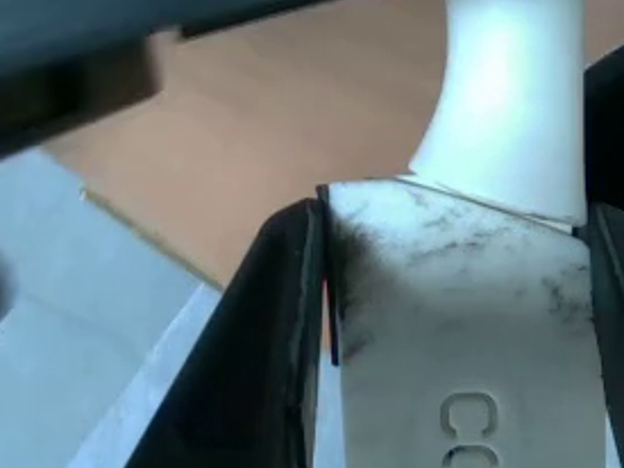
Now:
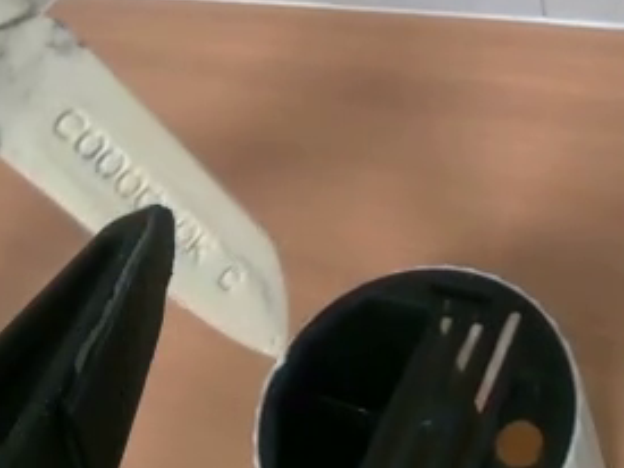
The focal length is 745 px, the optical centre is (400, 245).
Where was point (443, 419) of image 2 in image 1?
out of view
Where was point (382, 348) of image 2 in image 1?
out of view
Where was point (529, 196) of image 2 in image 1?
out of view
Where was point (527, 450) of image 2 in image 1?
out of view
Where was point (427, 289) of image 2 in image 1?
out of view
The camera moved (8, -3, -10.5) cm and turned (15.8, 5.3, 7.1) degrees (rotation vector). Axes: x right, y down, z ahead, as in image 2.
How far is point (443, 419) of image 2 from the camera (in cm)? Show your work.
In image 1: out of view, so can't triangulate
Depth ≈ 31.2 cm
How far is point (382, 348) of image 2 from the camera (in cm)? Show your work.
In image 1: out of view, so can't triangulate
Depth ≈ 34.8 cm
